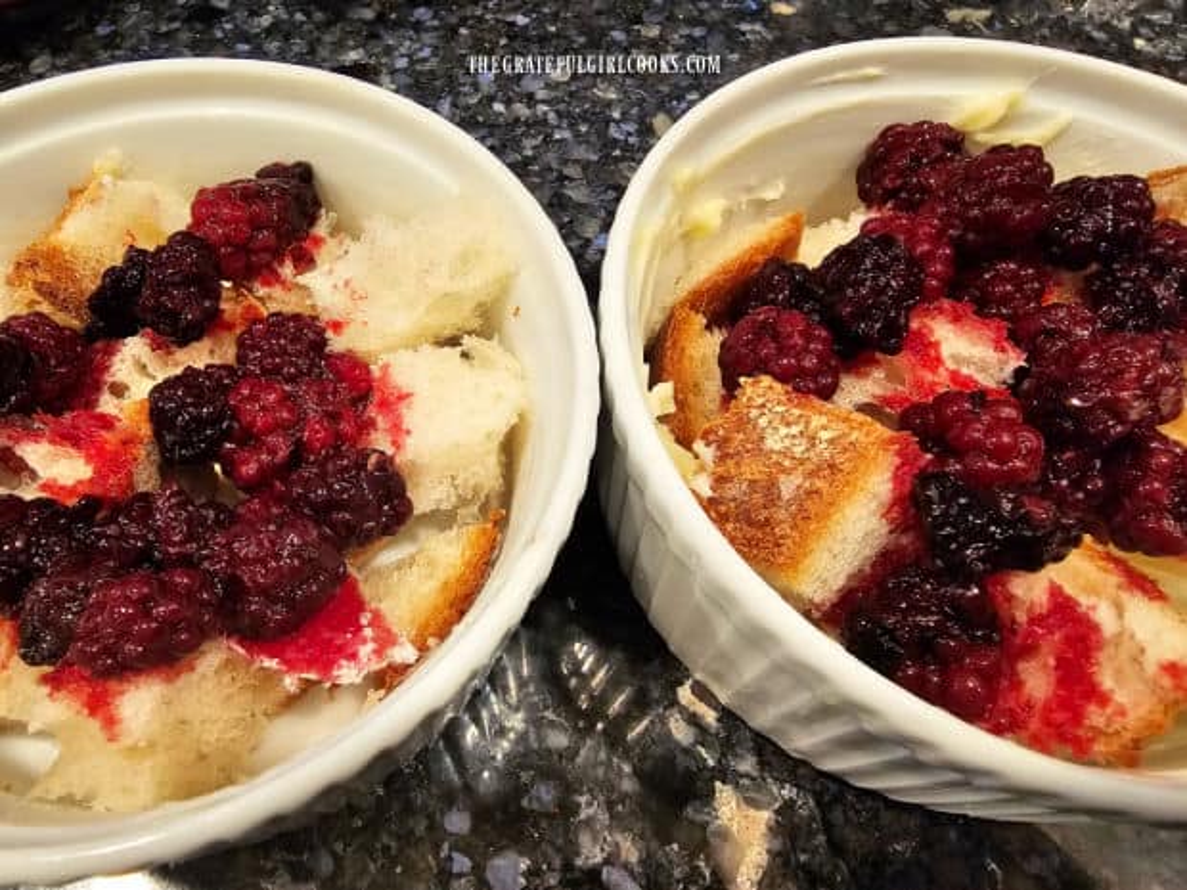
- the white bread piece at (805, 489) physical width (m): 0.028
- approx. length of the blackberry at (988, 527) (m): 0.023
